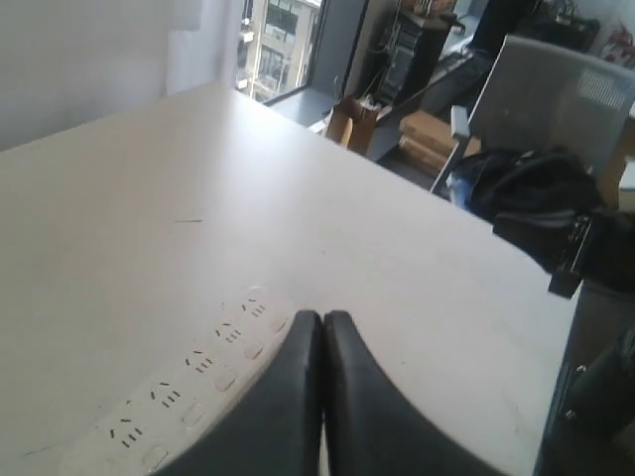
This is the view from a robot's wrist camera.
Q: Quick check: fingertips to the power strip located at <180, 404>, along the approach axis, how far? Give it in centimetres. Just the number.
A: 23
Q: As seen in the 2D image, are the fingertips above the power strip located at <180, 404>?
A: yes
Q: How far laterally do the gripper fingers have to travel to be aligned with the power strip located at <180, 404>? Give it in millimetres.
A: left 115
